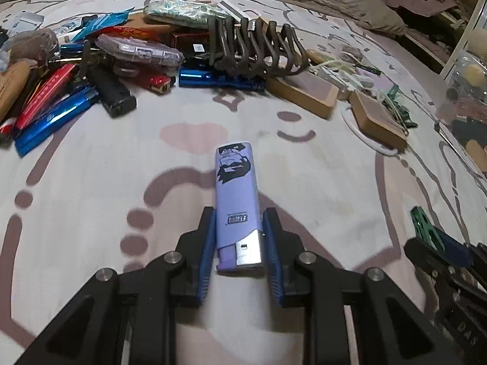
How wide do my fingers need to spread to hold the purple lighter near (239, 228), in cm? 2.1 centimetres
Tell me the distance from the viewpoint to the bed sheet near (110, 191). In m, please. 0.107 metres
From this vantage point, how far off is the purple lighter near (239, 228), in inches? 4.1 inches
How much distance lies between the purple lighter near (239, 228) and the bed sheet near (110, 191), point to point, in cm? 7.1 centimetres
